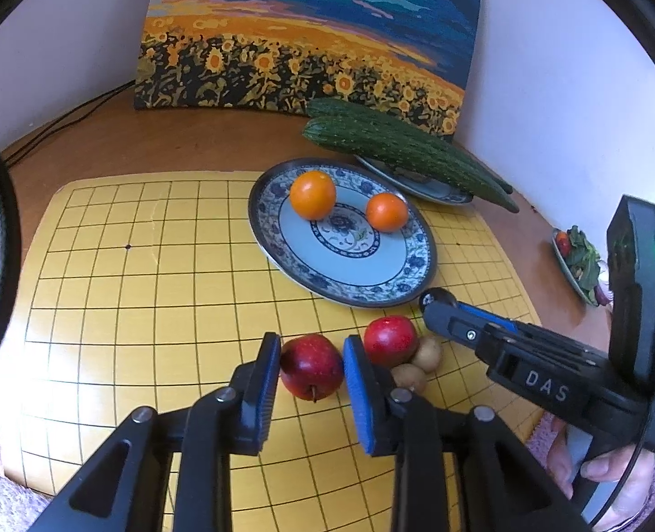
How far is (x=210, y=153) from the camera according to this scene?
9.21 inches

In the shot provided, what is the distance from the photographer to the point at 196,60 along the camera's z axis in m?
0.24

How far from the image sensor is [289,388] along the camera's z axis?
12.1 cm

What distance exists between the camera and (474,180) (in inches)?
10.51

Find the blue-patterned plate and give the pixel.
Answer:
(407, 287)

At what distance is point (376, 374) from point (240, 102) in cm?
34.4

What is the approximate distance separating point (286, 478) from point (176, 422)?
7.3cm

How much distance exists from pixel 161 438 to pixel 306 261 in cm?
13.8

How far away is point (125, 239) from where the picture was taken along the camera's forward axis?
0.15 metres

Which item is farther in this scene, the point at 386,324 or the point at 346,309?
the point at 346,309

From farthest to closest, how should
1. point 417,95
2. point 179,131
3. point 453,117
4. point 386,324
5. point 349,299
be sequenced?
point 453,117 > point 417,95 > point 179,131 > point 349,299 > point 386,324

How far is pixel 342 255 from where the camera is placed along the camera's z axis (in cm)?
19.5

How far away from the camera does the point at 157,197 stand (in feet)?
0.58

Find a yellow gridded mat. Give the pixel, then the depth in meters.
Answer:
(149, 305), 0.133 meters

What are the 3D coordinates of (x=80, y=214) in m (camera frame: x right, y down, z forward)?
(-0.186, -0.041, 0.146)

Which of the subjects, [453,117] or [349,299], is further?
[453,117]

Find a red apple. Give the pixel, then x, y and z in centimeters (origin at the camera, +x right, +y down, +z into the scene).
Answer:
[312, 365], at (-0.6, 4.4, 11.6)

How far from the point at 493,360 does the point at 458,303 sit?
0.271 feet

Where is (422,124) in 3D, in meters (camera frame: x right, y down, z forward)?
(0.155, -0.227, 0.388)

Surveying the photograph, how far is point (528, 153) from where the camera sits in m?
0.42
